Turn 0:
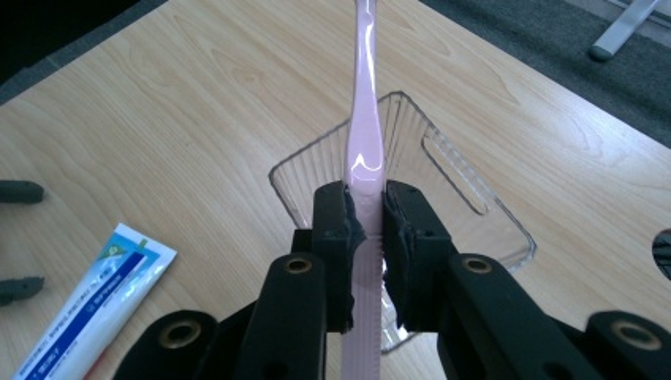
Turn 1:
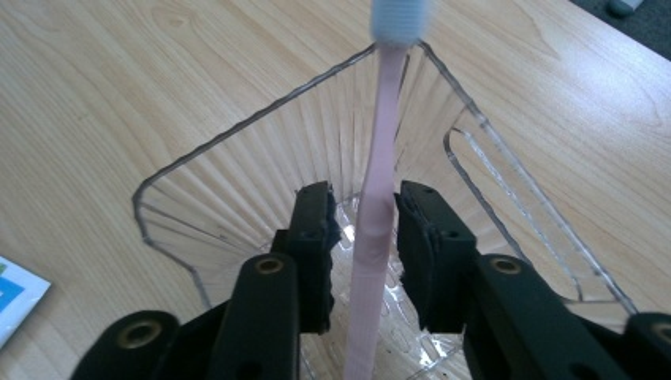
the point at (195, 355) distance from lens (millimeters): 62
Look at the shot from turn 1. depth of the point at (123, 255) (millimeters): 192
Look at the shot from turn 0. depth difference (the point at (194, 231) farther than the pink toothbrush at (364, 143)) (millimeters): 182
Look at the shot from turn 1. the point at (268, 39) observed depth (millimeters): 236
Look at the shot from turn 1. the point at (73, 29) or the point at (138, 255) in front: point at (138, 255)
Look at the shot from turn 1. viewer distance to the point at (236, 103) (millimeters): 221
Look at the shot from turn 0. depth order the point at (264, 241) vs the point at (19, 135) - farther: point at (19, 135)
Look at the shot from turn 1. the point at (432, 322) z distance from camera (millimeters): 80
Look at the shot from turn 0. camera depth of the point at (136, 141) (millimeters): 327
